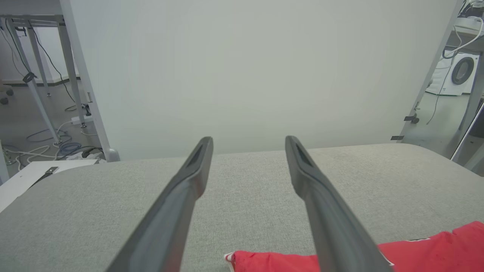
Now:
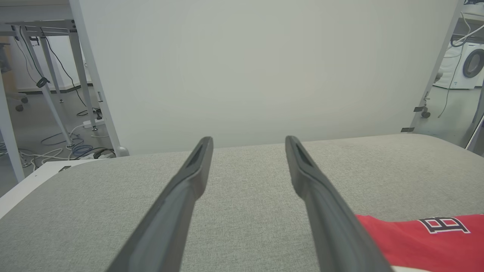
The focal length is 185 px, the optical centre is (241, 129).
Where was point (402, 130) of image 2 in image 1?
[392, 138]
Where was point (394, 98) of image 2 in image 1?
[386, 107]
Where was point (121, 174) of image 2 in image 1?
[111, 183]
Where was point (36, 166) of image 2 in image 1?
[21, 164]
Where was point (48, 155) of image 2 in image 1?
[34, 152]
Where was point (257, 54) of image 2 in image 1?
[253, 60]
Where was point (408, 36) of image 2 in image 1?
[402, 47]
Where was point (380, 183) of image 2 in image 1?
[370, 197]
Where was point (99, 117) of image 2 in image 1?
[88, 113]
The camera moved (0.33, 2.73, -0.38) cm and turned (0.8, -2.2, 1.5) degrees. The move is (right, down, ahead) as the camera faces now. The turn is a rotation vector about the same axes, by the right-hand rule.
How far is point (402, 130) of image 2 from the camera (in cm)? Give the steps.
Same point in image 1: (392, 138)
Lens distortion: small
Without the rotation = (392, 138) rotated by (-0.8, 2.2, -1.5) degrees = (405, 137)
Disparity in y = 137 - 130 = 7 px, too small to triangulate
Depth by eye: about 76.9 cm
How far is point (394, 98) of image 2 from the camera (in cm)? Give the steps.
Same point in image 1: (386, 107)
Lens distortion: small
Without the rotation = (386, 107) rotated by (-0.8, 2.2, -1.5) degrees = (397, 105)
Disparity in y = 105 - 98 = 7 px, too small to triangulate
Depth by eye: about 69.8 cm
